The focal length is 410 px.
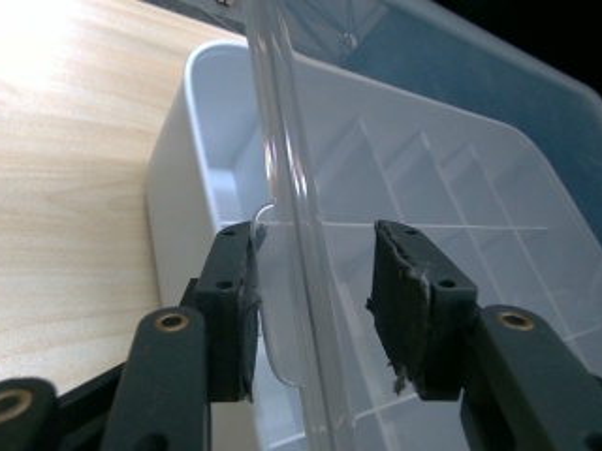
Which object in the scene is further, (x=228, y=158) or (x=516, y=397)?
(x=228, y=158)

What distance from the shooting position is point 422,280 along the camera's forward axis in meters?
0.077

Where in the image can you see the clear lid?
(286,179)

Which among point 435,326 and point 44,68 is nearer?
point 435,326

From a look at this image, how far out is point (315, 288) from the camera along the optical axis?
9.6 cm

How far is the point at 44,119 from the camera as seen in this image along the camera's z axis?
7.80 inches

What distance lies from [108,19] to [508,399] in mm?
292

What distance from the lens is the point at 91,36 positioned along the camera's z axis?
0.239 metres

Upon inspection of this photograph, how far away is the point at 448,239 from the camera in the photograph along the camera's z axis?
8.63 inches

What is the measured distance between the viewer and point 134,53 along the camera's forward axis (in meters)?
0.252

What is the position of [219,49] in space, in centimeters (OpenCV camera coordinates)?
(-3.4, -7.3, 16.8)

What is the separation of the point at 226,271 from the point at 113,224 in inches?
5.35

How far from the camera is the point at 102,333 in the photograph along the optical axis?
16.8 cm

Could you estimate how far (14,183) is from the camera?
6.92 inches

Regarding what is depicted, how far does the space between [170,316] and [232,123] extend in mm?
162

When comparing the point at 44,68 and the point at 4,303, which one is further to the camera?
the point at 44,68

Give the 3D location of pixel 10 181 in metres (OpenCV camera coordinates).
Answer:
(-0.129, -0.020, 0.175)

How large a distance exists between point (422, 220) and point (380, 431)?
114mm
